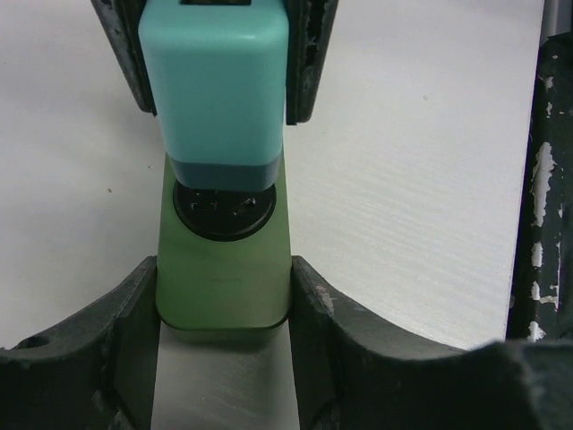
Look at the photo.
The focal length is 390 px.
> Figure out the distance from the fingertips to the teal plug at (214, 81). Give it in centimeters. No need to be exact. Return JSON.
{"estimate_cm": 9}
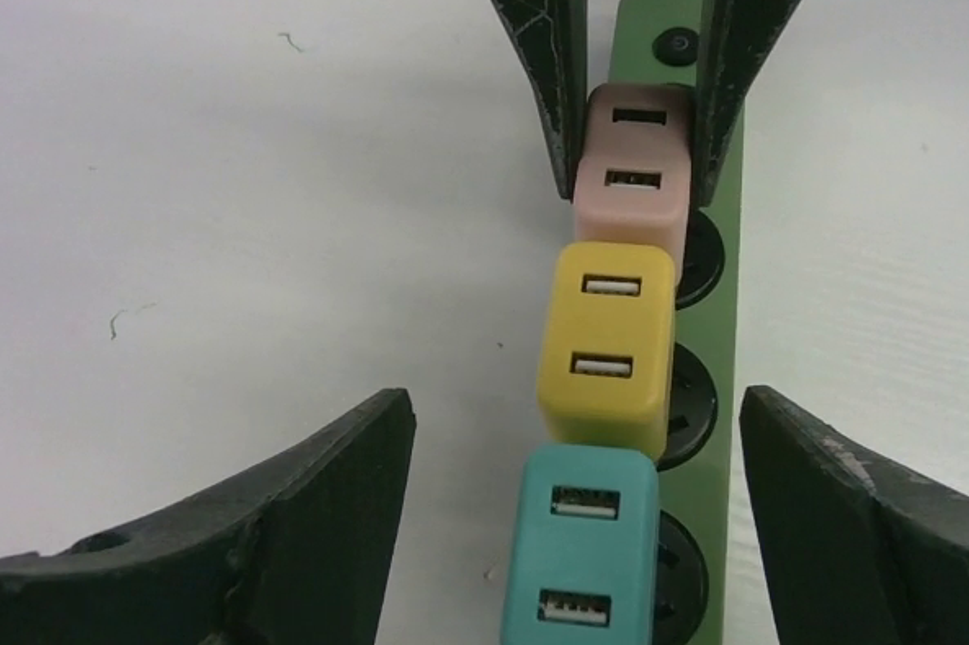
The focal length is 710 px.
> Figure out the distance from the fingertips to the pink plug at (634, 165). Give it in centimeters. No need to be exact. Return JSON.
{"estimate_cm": 5}
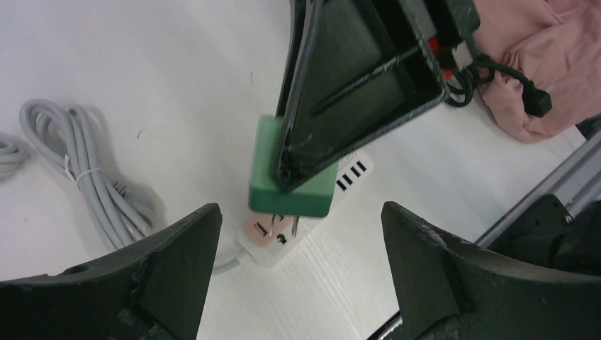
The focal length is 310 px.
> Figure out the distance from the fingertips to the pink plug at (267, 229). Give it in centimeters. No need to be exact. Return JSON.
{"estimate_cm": 10}
